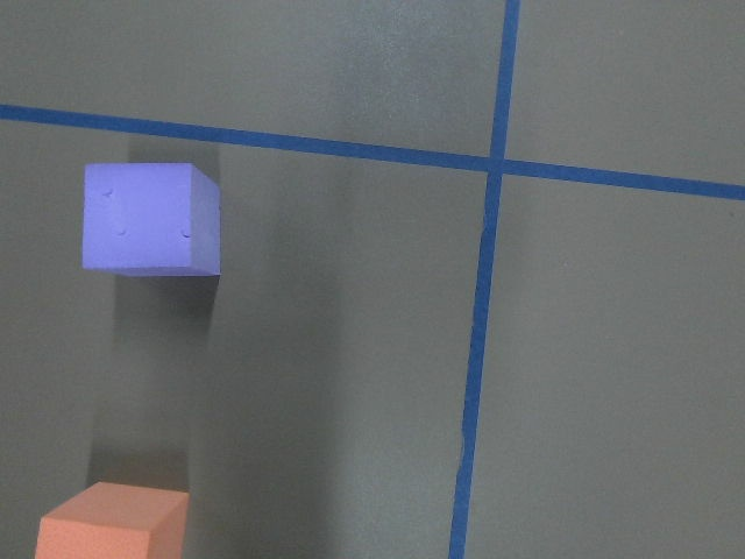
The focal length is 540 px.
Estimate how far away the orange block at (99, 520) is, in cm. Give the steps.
Actual size ~ 8.5 cm
Opposite edges: (41, 520), (185, 520)
Size in the image = 185 - 41 = 144 px
Depth = focal length * actual size / size in the image = 540 * 8.5 / 144 = 31.9 cm
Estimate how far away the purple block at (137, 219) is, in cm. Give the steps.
Actual size ~ 8.0 cm
Opposite edges: (84, 219), (219, 219)
Size in the image = 219 - 84 = 135 px
Depth = focal length * actual size / size in the image = 540 * 8.0 / 135 = 32.0 cm
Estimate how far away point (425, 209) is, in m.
0.37
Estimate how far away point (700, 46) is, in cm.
37.7
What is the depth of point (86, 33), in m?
0.37
